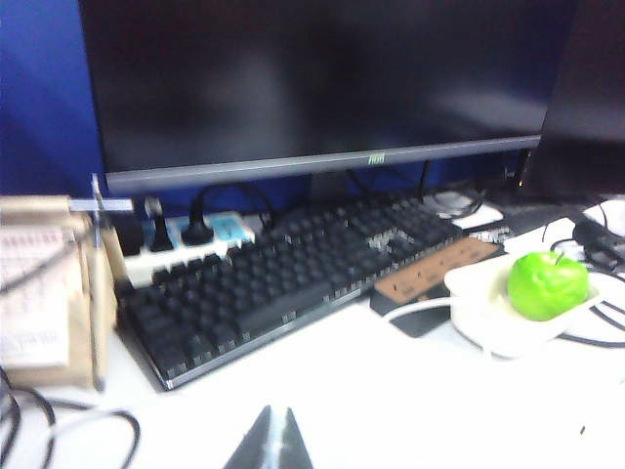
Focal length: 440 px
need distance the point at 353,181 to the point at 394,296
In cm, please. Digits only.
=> 22.5
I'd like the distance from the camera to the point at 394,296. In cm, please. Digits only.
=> 48.2
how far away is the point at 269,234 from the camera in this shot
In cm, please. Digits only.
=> 54.6
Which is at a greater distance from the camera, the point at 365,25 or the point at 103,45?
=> point at 365,25
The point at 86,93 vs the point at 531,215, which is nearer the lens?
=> point at 86,93
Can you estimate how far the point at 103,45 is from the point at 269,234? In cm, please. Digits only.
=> 26.1
